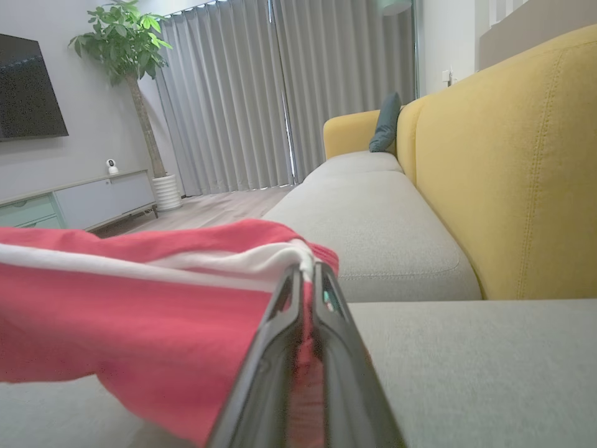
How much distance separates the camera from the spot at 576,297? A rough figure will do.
About 41 cm
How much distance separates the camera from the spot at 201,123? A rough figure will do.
About 393 cm
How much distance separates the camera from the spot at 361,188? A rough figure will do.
About 112 cm
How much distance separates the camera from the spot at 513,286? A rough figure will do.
About 46 cm
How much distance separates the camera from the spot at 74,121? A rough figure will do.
About 270 cm
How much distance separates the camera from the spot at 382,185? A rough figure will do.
About 116 cm
